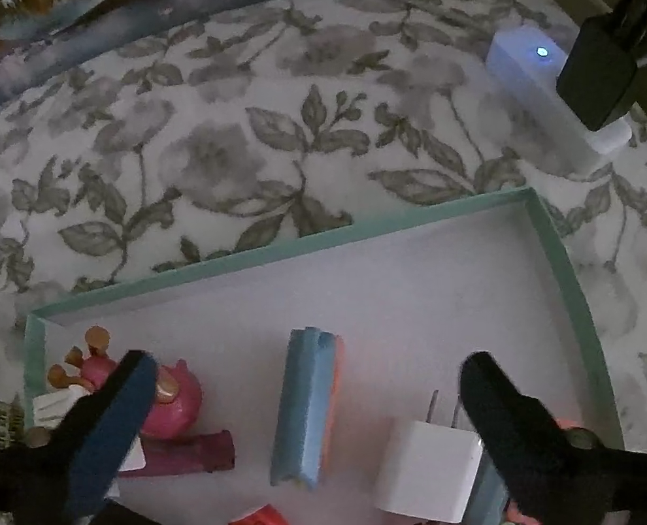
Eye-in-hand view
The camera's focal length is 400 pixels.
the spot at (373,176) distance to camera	0.229 meters
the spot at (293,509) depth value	0.167 meters
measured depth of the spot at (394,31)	0.275 meters
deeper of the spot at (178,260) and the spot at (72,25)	the spot at (72,25)
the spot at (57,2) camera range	0.246 meters
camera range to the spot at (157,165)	0.247 meters
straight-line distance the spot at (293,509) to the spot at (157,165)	0.223 meters
